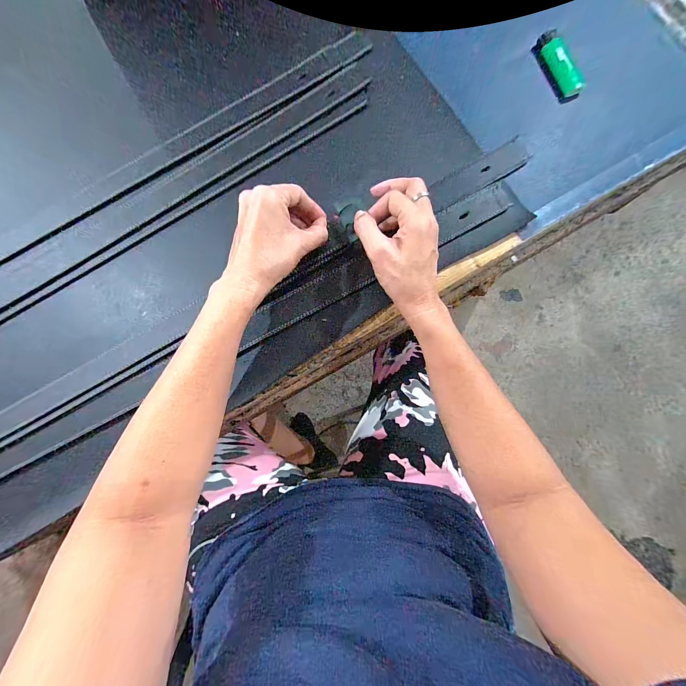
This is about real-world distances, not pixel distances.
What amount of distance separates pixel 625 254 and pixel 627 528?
988 millimetres

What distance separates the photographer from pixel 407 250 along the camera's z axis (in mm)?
261

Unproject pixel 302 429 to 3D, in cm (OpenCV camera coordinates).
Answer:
(-11.8, 25.5, 86.9)

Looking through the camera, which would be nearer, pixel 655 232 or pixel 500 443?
pixel 500 443

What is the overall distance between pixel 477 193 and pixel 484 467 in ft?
0.94

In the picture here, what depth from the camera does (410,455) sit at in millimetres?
381

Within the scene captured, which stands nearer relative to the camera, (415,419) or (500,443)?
(500,443)

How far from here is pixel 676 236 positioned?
1.15 meters

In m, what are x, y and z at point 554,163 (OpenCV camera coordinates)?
(0.240, -0.204, 0.335)

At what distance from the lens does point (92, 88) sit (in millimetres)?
535

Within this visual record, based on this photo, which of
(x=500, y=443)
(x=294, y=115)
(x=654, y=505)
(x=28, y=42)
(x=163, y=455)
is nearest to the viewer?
(x=163, y=455)

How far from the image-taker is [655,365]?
107.0cm

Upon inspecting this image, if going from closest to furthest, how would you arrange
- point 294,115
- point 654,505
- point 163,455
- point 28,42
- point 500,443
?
point 163,455, point 500,443, point 294,115, point 28,42, point 654,505

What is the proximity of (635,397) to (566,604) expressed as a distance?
123.7cm

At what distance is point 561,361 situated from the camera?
107.8 centimetres

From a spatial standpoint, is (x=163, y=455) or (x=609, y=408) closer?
(x=163, y=455)

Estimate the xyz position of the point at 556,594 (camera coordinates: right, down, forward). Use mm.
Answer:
(151, 178, 208)

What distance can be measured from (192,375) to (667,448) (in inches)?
57.83

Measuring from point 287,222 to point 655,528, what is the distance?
1.54m

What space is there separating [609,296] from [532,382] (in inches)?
17.29

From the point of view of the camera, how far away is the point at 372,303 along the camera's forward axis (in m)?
0.32

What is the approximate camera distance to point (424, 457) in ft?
1.24

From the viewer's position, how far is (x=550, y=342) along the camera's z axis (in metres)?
1.08
